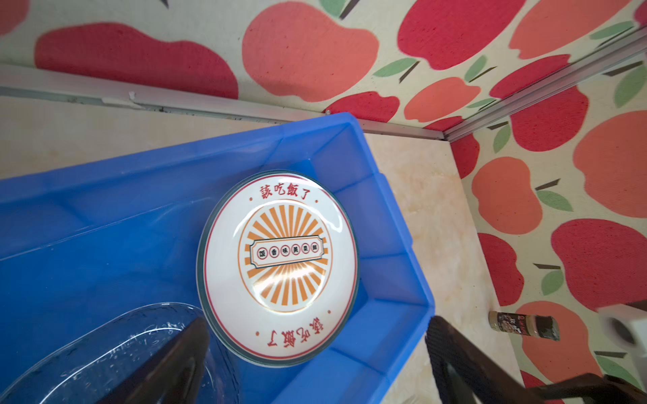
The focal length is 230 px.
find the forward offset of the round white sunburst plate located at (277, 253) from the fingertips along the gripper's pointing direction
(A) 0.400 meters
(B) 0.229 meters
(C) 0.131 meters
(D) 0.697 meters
C
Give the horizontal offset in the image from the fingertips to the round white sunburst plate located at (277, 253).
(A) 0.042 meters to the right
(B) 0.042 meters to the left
B
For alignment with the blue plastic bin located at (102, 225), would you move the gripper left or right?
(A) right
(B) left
B
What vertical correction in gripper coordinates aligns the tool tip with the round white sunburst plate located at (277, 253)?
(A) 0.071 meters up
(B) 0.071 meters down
B
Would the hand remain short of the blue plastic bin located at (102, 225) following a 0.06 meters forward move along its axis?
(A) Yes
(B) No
A
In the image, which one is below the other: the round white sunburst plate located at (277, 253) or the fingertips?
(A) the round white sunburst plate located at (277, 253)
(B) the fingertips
B
